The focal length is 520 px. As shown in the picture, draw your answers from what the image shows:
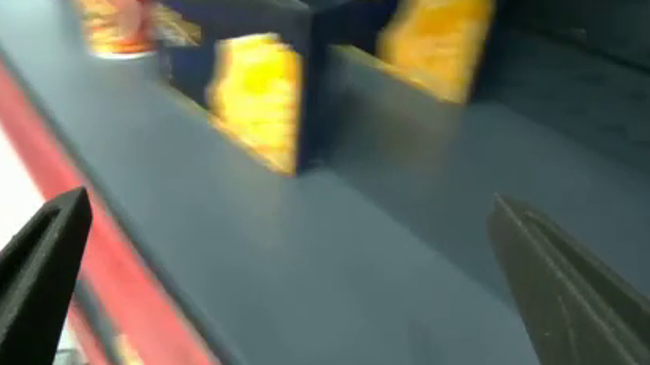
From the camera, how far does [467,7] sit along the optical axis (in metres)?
0.380

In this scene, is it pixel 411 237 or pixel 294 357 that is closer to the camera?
pixel 294 357

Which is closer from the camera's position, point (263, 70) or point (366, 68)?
point (263, 70)

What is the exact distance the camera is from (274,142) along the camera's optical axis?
0.329 metres

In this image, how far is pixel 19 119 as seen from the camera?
378mm

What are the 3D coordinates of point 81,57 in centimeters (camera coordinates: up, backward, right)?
(11.1, -43.7, -21.5)

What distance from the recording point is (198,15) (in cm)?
31.9

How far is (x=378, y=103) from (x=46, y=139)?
247mm

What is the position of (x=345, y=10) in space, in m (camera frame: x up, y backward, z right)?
(0.091, -0.286, 0.009)

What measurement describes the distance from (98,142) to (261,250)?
0.153m

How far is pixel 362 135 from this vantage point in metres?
0.382

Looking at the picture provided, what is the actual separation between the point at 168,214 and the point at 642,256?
276mm

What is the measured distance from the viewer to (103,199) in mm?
307

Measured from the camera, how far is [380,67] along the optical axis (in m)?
0.444

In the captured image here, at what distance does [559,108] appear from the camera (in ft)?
1.283

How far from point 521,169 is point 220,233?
211 mm

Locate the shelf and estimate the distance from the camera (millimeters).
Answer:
(386,302), 268 millimeters

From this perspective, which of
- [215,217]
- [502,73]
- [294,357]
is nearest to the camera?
[294,357]
